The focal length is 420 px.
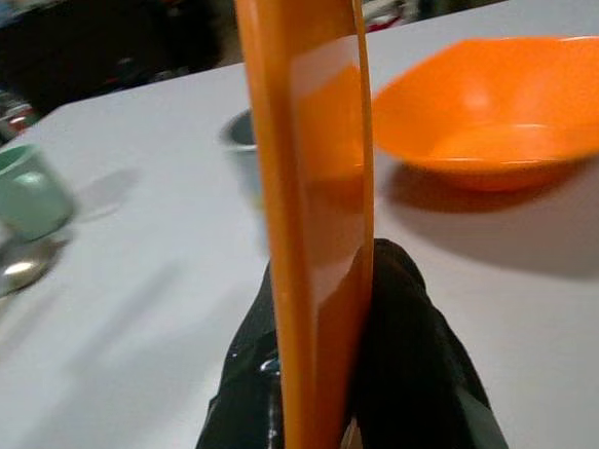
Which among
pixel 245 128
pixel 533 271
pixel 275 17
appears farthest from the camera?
pixel 245 128

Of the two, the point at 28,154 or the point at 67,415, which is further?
the point at 28,154

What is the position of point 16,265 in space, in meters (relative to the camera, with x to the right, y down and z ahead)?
(-0.272, 0.040, 0.401)

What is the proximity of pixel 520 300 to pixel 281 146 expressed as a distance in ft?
0.646

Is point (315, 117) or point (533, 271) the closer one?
point (315, 117)

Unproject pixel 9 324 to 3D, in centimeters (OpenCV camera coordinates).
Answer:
(-24.0, 8.3, 34.5)

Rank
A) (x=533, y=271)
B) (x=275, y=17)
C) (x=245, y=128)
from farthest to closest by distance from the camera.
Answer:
(x=245, y=128) → (x=533, y=271) → (x=275, y=17)

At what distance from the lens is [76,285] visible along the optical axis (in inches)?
14.19

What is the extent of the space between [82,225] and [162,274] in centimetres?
17.0

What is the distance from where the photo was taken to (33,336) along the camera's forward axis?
1.059 ft

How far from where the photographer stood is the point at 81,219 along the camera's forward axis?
0.457 metres

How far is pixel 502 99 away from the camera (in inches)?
13.42

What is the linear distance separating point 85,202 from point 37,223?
0.055 m

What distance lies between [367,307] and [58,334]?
322 mm

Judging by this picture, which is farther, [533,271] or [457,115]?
[457,115]

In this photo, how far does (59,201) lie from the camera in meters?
0.466

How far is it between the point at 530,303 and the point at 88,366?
273 mm

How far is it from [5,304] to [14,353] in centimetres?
7.7

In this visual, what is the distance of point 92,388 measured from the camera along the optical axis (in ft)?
0.853

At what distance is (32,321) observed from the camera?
339mm

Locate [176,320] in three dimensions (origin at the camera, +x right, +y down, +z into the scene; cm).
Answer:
(-8.5, 6.6, 28.6)

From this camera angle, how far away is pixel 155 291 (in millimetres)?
320

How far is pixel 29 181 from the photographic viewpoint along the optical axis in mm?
436
